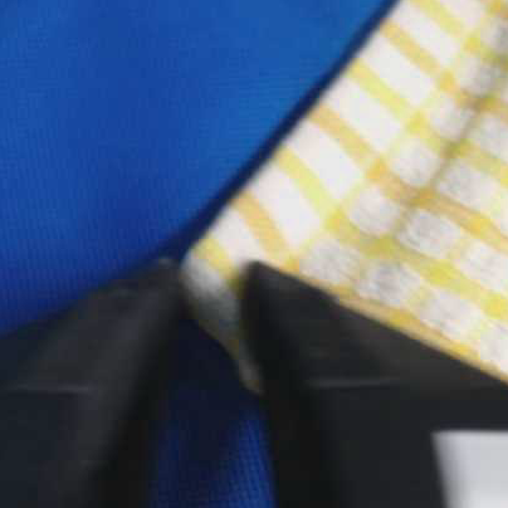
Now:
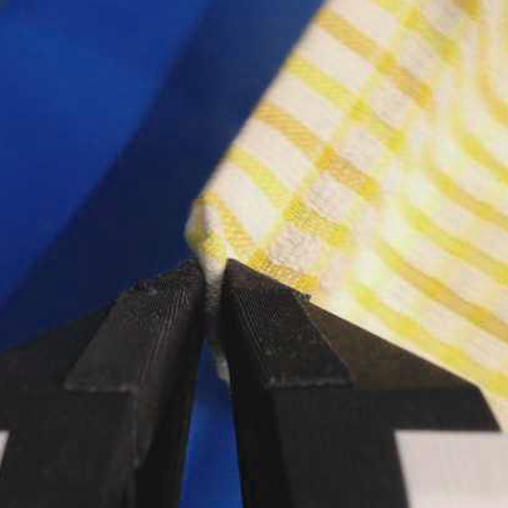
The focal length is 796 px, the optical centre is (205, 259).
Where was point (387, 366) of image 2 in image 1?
on the gripper
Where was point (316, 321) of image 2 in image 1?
on the gripper
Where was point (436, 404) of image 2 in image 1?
on the gripper
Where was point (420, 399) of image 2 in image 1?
on the gripper
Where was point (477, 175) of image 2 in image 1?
out of view
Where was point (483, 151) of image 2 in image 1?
out of view
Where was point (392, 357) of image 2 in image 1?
on the gripper
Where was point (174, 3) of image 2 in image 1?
out of view
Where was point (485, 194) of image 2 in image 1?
out of view
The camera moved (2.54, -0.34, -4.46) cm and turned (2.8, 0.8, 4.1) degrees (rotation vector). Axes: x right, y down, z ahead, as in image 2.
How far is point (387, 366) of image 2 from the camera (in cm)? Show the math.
Same point in image 1: it moves with the camera, so can't triangulate
Depth ≈ 8.8 cm
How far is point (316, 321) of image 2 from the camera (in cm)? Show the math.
Same point in image 1: it moves with the camera, so can't triangulate
Depth ≈ 10.7 cm
